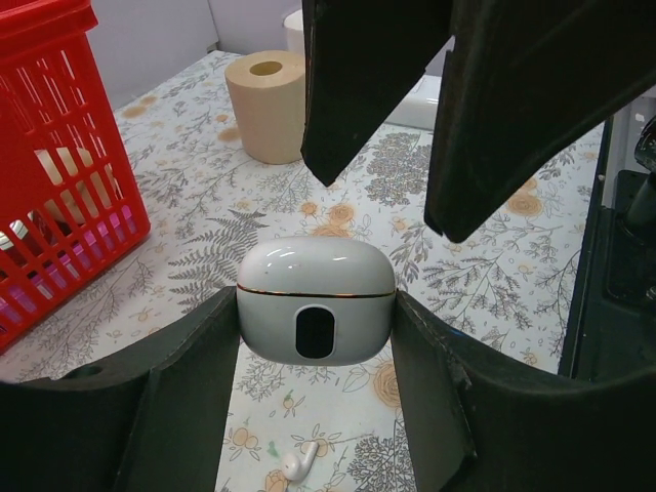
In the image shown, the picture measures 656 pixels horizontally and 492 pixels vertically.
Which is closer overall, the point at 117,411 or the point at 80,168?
the point at 117,411

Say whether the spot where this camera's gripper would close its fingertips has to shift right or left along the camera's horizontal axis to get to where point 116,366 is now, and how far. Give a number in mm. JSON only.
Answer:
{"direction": "left", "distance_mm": 39}

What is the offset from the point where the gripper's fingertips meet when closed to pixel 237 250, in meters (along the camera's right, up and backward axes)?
(-0.087, 0.017, -0.283)

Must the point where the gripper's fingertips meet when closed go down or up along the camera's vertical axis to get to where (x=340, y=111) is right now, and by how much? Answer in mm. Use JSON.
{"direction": "up", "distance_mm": 68}

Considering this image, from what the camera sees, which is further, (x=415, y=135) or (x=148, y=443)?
(x=415, y=135)

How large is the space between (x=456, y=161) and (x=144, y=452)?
0.080 metres

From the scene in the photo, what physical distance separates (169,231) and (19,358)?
0.186m

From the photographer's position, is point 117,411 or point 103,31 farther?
point 103,31

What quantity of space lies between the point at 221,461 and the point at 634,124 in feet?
2.085

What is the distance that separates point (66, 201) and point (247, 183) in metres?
0.208

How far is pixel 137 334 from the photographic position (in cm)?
36.9

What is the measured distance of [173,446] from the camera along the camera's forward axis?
81 millimetres

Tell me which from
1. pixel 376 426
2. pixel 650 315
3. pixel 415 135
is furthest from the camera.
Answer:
pixel 415 135

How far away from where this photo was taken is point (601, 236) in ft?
1.331

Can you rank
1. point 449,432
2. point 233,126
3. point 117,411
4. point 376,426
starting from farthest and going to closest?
1. point 233,126
2. point 376,426
3. point 449,432
4. point 117,411

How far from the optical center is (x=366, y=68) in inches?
5.62

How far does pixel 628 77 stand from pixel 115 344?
0.397m

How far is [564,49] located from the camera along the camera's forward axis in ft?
0.261

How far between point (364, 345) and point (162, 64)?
0.795 m

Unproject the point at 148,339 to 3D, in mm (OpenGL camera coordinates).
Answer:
(-41, -22, -96)

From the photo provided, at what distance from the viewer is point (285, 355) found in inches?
5.26

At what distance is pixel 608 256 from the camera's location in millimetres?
385

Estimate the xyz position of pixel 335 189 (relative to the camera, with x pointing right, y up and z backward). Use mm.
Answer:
(19, 73, -488)

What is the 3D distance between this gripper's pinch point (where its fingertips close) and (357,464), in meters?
0.191

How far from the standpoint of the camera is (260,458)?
29.0 centimetres

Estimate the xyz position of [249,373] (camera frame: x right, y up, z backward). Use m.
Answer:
(-0.059, -0.103, -0.335)

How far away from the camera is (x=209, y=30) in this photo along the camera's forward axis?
824 millimetres
